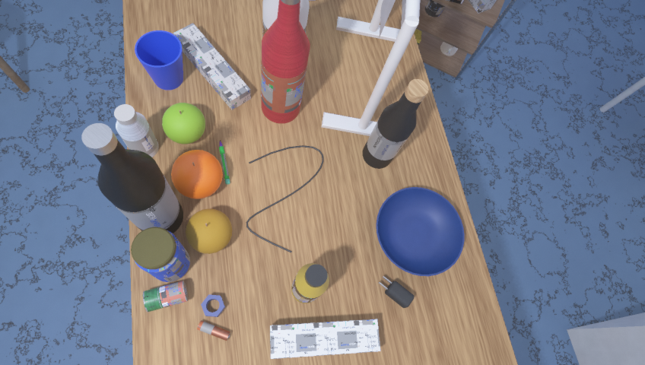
- farther of the spot at <55, 103> and the bottle at <394, 126>: spot at <55, 103>
- estimated 3D distance, the plug at <398, 293> to the cup at <161, 54> (cm): 61.5
- 3D dist the spot at <541, 350> to the bottle at <394, 126> (cm): 130.1
- the cup at <161, 54> depth (from camera) (cm): 79.1
